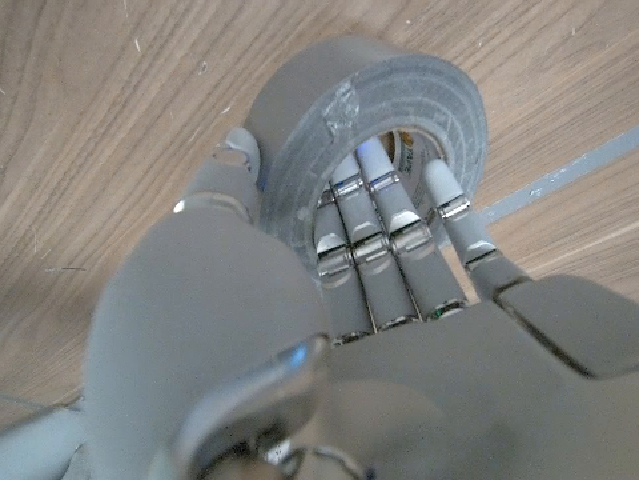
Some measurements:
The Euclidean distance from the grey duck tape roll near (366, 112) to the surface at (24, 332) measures 47.3 cm.
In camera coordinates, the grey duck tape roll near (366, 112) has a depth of 10.8 cm.
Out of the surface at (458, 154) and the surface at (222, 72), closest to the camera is the surface at (458, 154).
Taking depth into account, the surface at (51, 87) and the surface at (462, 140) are 24.0 cm apart.
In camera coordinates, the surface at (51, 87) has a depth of 19.6 cm.
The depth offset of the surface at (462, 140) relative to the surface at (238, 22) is -4.2 cm.
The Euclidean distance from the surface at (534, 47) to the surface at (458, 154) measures 10.0 cm.
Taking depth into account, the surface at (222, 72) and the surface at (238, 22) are 2.8 cm apart.
